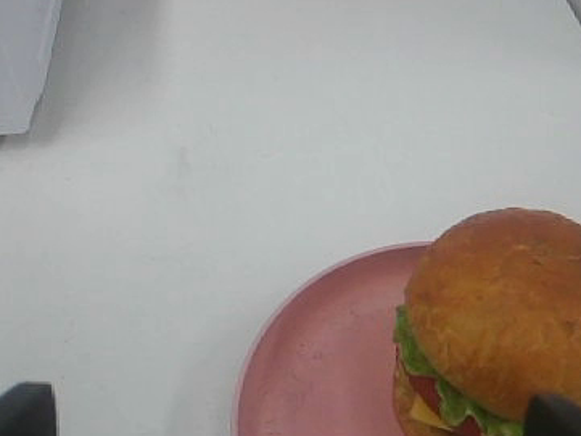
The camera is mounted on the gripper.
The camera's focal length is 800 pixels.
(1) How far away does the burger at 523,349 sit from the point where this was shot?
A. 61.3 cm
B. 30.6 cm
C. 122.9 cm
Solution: B. 30.6 cm
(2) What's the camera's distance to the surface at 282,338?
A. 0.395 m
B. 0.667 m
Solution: A. 0.395 m
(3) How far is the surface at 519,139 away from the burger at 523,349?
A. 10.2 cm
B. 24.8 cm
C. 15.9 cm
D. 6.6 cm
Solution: B. 24.8 cm
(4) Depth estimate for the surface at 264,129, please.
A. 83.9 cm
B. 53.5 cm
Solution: B. 53.5 cm
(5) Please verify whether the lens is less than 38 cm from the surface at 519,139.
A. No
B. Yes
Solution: A. No
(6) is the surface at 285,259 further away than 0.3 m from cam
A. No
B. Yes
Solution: B. Yes
